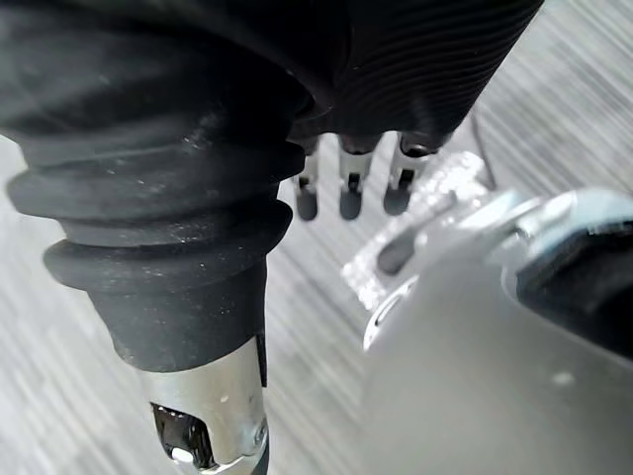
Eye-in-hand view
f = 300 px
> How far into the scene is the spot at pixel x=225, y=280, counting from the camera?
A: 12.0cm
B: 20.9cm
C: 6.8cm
C
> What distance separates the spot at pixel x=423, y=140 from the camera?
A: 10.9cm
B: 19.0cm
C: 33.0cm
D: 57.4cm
A
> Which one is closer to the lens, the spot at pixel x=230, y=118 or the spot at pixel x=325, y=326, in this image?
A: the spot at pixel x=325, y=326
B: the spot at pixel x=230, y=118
B
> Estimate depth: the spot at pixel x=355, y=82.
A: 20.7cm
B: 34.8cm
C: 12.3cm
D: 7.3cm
D
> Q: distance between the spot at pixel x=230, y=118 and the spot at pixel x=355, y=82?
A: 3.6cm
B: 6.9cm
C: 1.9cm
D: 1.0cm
A
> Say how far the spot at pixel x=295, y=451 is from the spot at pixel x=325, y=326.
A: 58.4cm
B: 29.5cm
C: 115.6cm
B
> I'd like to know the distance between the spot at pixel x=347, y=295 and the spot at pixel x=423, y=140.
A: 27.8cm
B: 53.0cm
B
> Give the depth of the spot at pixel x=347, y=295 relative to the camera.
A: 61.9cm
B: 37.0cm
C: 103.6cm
A
